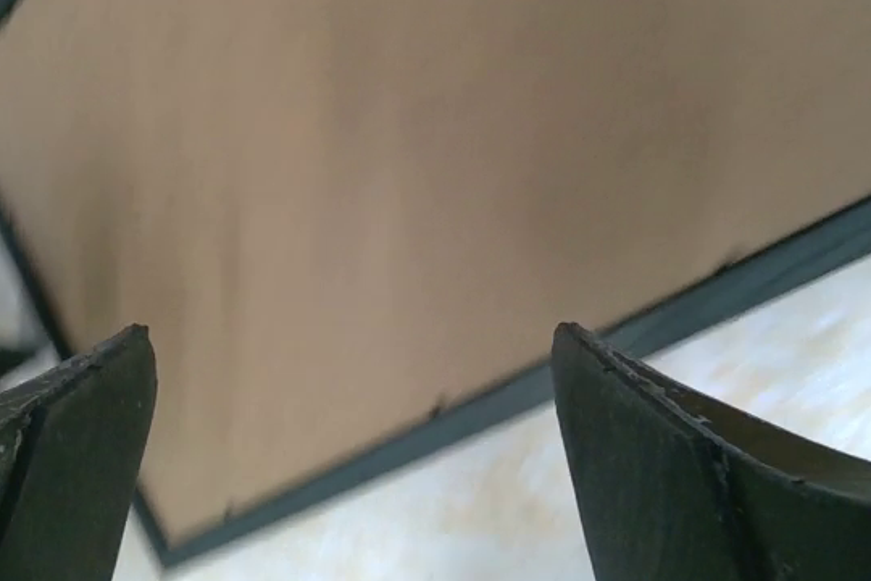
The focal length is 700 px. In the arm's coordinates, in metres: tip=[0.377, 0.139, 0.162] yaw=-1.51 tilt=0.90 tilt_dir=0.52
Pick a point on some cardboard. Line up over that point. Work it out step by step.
Cardboard: pixel (292, 66)
Where the gripper would land: (537, 264)
Error right in the picture ≈ -0.115 m
Error up in the picture ≈ 0.084 m
Picture right, in the arm's axes = (cos(yaw), sin(yaw)) = (cos(-1.51), sin(-1.51)) = (0.061, -0.998)
Picture up, in the arm's axes = (-sin(yaw), cos(yaw)) = (0.998, 0.061)
Move = error right * picture right + error up * picture up = -0.115 * (0.061, -0.998) + 0.084 * (0.998, 0.061) = (0.077, 0.120) m
Goal = tip + move = (0.377, 0.139) + (0.077, 0.120) = (0.454, 0.259) m
Length of the move = sqrt(0.077^2 + 0.120^2) = 0.143 m
Lined up to begin with (within 0.02 m)? 0.143 >= 0.02, so no
